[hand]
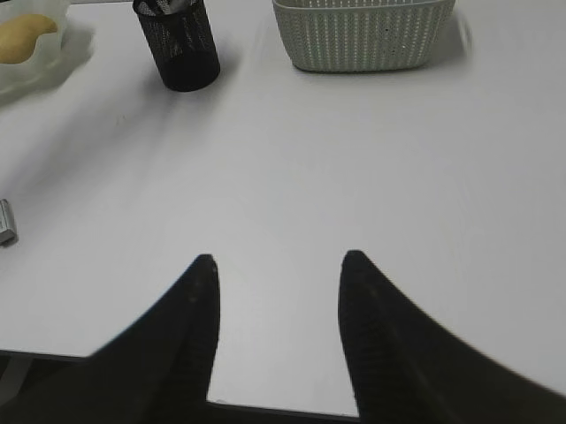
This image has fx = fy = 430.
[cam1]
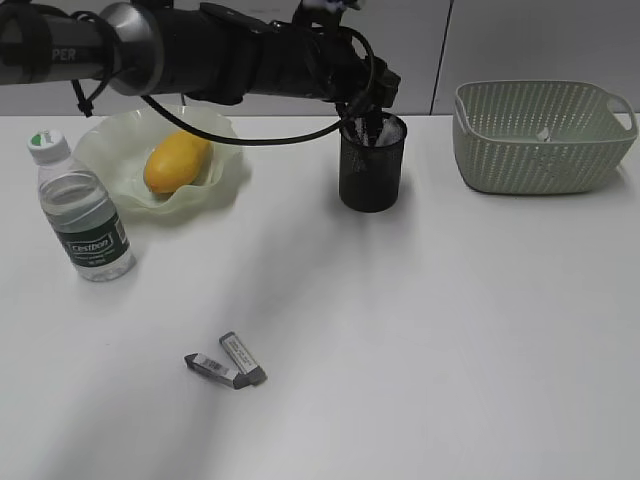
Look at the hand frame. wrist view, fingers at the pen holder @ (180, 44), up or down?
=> up
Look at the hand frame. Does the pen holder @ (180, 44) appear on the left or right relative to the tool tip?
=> left
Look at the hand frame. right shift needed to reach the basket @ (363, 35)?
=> yes
